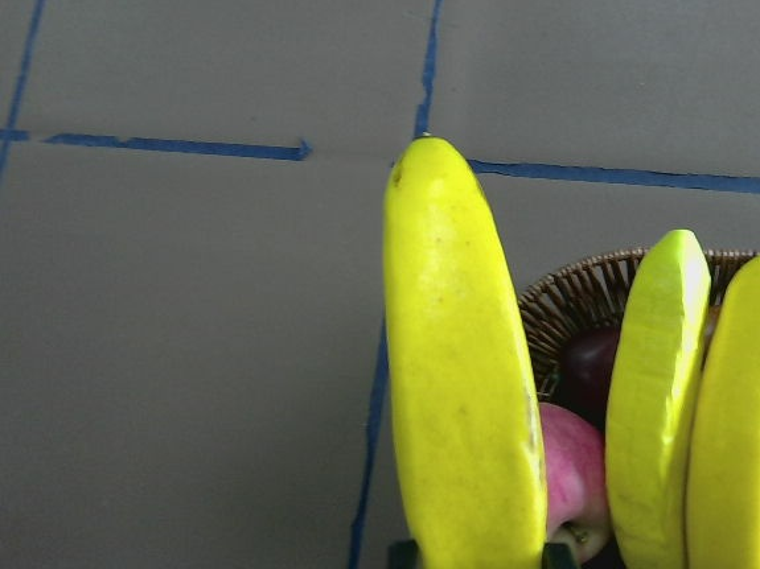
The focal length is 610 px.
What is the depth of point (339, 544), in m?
0.42
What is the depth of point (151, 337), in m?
0.49
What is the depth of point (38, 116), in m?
0.56
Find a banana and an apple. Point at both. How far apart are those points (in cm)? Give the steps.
Banana: pixel (468, 444), depth ≈ 14.1 cm
Apple: pixel (574, 444), depth ≈ 31.2 cm
Offset in the image plane ≈ 8.6 cm
Depth offset = 31.2 − 14.1 = 17.1 cm
Distance = √(offset in the image plane² + depth offset²) = √(8.6² + 17.1²) = 19.1 cm
